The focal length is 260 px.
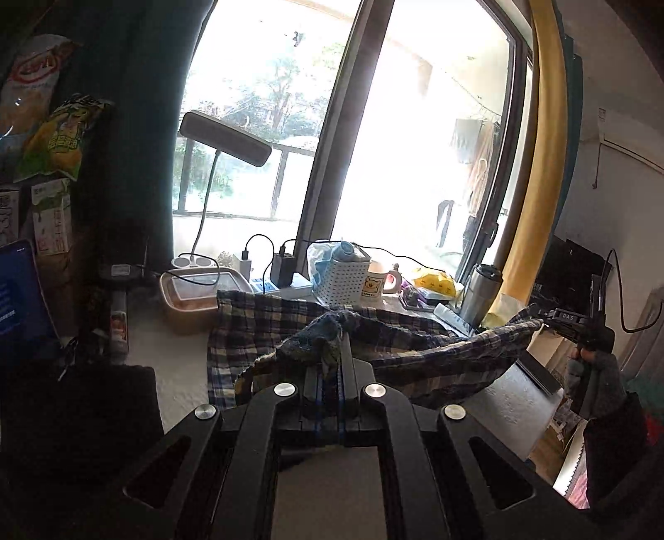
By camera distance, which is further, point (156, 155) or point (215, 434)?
point (156, 155)

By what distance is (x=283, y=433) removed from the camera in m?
0.07

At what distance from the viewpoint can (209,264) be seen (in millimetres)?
470

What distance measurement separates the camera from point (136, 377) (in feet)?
0.73

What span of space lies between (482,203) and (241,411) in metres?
1.25

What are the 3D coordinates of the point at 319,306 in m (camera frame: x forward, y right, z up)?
(0.474, -0.021, -0.058)

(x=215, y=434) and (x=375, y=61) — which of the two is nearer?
(x=215, y=434)

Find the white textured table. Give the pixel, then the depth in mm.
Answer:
(179, 366), 306 mm

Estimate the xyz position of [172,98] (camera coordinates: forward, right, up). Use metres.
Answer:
(0.261, -0.239, 0.269)

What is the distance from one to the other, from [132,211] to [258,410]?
1.448 ft

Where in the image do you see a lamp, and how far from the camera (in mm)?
(224, 137), 321 mm

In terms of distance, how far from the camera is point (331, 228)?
0.65m

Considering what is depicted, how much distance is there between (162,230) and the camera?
386mm

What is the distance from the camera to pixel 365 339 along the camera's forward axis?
14.8 centimetres

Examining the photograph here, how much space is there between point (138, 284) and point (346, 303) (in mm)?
437

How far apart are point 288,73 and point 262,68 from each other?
2.74 inches

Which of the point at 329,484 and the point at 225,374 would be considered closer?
the point at 329,484

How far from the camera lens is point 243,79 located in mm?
451

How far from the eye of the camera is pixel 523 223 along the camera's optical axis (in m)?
0.75

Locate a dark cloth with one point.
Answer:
(75, 411)
